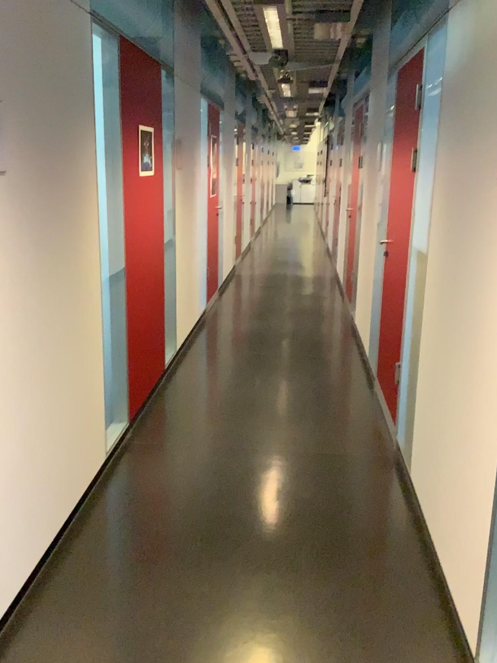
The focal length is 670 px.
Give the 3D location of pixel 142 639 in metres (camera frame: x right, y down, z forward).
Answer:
(-0.35, 1.01, 2.22)

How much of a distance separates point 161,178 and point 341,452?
2100 millimetres

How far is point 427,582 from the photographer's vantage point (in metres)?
2.57

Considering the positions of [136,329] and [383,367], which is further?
[383,367]

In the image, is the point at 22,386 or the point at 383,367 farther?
the point at 383,367

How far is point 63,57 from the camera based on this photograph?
2.57 metres

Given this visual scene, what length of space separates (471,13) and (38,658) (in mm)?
2530

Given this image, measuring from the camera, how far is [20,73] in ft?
7.03

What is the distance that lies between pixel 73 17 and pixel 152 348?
89.0 inches

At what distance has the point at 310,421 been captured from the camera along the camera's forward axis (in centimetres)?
417

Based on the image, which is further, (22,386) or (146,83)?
(146,83)

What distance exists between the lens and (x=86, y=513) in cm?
302

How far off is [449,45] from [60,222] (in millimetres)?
1684

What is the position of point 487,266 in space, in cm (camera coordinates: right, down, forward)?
(70, -19, 199)

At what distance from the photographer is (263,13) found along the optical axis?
3.45 metres

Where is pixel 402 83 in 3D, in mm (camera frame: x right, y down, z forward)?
(905, -1464, 3973)

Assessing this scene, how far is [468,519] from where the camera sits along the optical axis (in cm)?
211

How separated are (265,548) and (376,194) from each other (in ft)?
8.68

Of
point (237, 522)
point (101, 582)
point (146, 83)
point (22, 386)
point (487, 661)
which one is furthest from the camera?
point (146, 83)

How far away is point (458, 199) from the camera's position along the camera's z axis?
241cm

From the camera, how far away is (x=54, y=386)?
8.57 ft

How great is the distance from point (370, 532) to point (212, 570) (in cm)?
73

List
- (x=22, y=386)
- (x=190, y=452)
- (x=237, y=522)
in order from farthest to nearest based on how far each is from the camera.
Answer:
(x=190, y=452)
(x=237, y=522)
(x=22, y=386)
